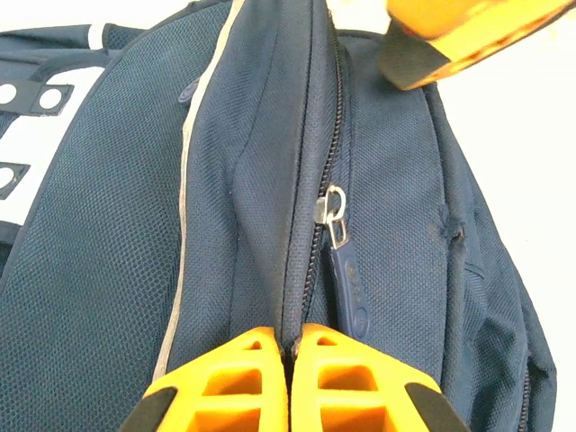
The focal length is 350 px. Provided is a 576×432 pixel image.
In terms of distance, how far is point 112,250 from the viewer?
12.8 centimetres

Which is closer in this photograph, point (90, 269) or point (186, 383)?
point (186, 383)

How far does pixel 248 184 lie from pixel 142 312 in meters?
0.058

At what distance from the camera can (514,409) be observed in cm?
12.9

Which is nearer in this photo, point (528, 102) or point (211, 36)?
point (211, 36)

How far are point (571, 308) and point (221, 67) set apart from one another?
280 millimetres

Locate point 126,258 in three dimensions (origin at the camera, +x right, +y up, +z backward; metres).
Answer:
(-0.057, -0.016, -0.126)

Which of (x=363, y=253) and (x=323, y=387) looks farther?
(x=363, y=253)

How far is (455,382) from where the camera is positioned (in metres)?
0.110

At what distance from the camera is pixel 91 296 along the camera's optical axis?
0.413 feet

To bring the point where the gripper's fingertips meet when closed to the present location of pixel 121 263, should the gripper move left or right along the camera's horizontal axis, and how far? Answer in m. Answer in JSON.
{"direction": "left", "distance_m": 0.060}

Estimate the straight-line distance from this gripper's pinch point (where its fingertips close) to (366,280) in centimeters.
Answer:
3.1

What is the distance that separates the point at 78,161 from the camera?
0.148m

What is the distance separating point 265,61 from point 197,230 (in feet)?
0.214

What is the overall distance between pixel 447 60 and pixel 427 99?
2.0 centimetres

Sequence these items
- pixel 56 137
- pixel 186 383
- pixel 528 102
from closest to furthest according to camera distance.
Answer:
pixel 186 383 → pixel 56 137 → pixel 528 102

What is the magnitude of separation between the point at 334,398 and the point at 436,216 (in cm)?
8.2

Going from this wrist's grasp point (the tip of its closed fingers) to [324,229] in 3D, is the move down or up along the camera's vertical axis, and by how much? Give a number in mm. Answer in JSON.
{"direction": "up", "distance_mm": 30}

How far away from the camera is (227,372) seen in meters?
0.072

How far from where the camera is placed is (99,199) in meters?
0.136

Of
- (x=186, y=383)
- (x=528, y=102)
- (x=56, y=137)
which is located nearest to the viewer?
(x=186, y=383)

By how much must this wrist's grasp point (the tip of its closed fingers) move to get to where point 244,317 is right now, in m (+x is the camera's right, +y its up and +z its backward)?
(-0.013, 0.004, -0.009)

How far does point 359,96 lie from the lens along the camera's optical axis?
13.7cm

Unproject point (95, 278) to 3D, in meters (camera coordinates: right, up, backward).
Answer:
(-0.069, -0.024, -0.127)

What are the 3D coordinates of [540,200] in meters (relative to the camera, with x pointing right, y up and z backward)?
(0.209, 0.011, -0.284)

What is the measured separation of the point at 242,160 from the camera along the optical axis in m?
0.116
